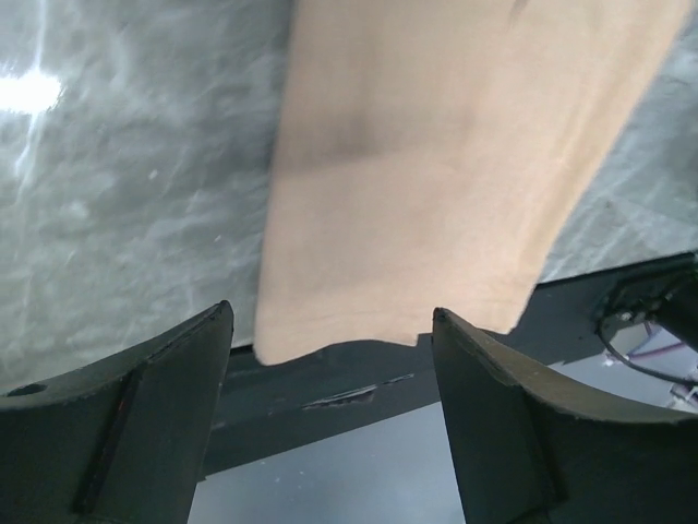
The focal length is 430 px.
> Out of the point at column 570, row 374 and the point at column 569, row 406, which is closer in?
The point at column 569, row 406
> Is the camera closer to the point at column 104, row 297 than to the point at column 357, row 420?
Yes
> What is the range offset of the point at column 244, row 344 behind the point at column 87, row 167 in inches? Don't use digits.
Four inches
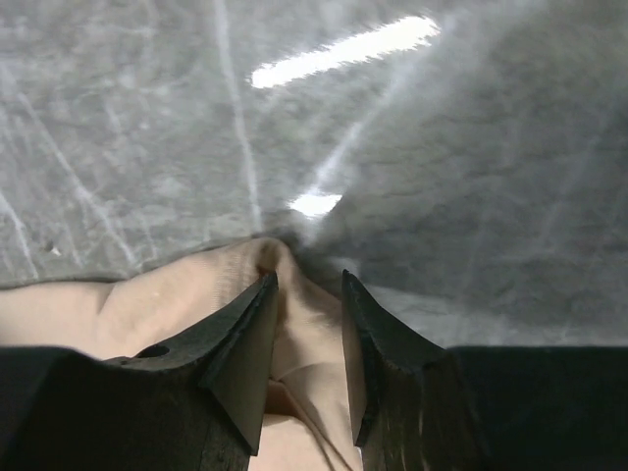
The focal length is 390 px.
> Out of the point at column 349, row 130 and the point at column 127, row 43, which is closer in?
The point at column 349, row 130
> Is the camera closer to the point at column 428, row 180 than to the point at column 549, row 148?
No
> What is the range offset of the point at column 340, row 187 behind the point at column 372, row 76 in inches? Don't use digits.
One inch
